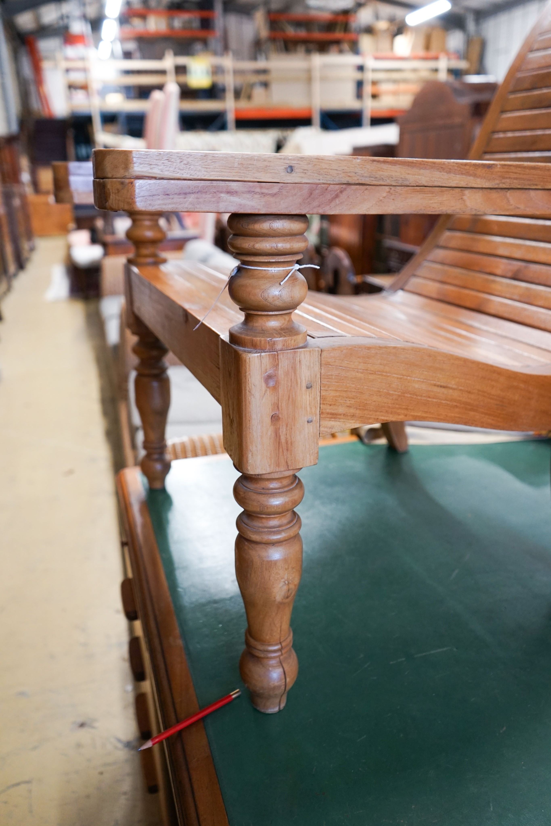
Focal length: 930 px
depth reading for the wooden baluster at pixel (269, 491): 36.9 inches
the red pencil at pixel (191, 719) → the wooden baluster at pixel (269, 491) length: 11.7 inches
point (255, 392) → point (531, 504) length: 31.4 inches
